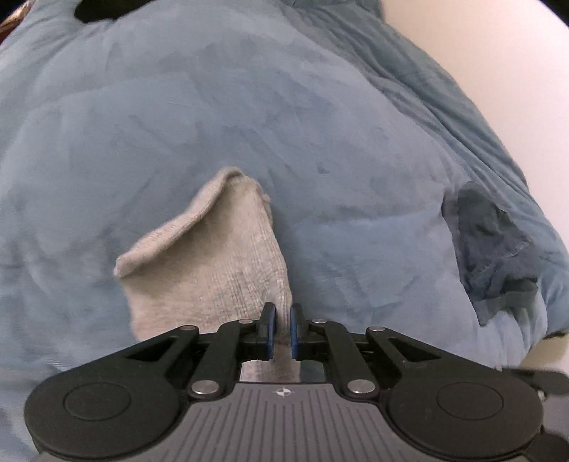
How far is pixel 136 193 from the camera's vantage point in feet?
0.715

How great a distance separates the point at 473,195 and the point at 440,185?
0.064 metres

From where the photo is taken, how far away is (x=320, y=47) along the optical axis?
1.296 feet

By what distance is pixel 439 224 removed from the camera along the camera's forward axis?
31.8 cm

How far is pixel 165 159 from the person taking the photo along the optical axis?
0.237 meters

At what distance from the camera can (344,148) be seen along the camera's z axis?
0.964ft

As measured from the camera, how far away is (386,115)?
0.353 metres

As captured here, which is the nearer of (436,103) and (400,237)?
(400,237)

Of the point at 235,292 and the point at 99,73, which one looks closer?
the point at 235,292

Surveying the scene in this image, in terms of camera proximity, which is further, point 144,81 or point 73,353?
point 144,81

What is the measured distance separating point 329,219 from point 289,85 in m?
0.205

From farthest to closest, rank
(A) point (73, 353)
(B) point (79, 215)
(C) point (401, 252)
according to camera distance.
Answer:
(C) point (401, 252) > (B) point (79, 215) > (A) point (73, 353)

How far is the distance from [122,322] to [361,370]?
19.2 cm

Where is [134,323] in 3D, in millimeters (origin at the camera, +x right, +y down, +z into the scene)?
(-106, 56, 161)

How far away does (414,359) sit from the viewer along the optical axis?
7.4 cm

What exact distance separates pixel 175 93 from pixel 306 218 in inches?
9.11

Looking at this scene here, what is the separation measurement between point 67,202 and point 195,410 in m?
0.256

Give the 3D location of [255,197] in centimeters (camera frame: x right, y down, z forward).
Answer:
(-2.2, -3.7, 20.3)

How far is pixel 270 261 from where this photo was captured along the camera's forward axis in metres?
0.174

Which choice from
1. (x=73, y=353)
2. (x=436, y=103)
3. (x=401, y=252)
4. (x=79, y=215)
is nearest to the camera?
(x=73, y=353)

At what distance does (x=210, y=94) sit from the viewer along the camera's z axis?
0.939 feet

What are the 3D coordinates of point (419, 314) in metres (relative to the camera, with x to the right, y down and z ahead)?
(0.137, 0.069, 0.234)

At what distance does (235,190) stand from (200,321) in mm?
104
